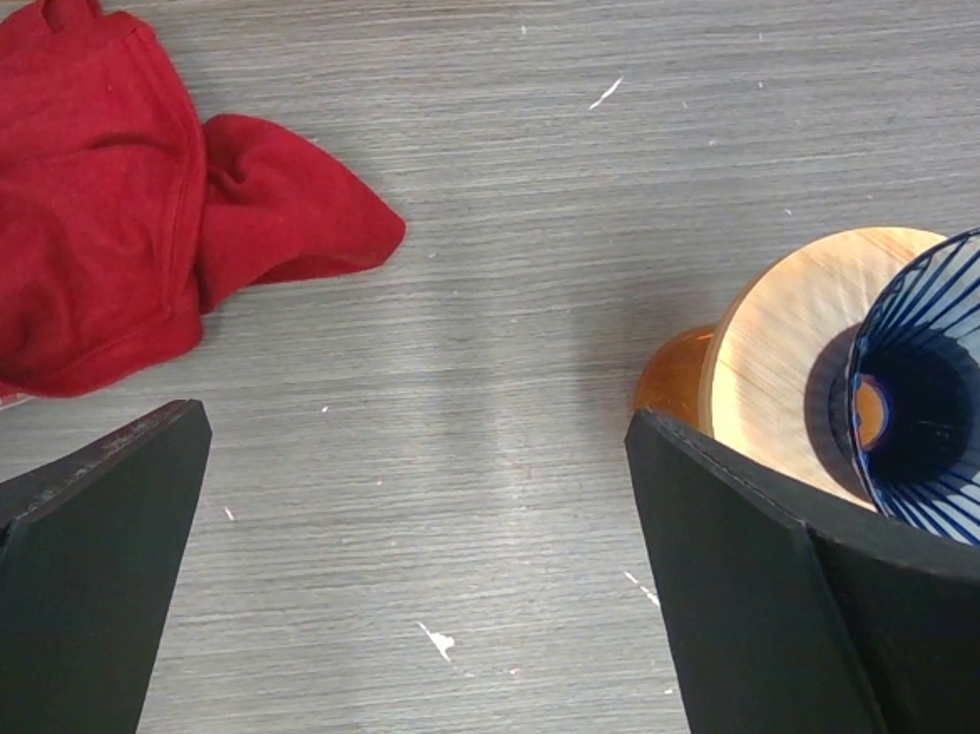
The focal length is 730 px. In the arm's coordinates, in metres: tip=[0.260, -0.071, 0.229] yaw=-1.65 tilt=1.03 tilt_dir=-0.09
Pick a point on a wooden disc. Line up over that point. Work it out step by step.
Wooden disc: pixel (776, 356)
Going straight down, the gripper lands at: (410, 441)
Error right in the image ≈ 0.115 m
Error up in the image ≈ 0.023 m
Image right, in the arm's axes = (cos(yaw), sin(yaw)) = (cos(-1.65), sin(-1.65)) = (-0.079, -0.997)
Image up, in the arm's axes = (-sin(yaw), cos(yaw)) = (0.997, -0.079)
Move = error right · image right + error up · image up = 0.115 · (-0.079, -0.997) + 0.023 · (0.997, -0.079) = (0.014, -0.116) m
Target = tip + move = (0.260, -0.071) + (0.014, -0.116) = (0.274, -0.187) m
Distance to move = √(0.014² + (-0.116)²) = 0.117 m
Lined up to begin with (within 0.02 m)? 0.117 ≥ 0.02, so no
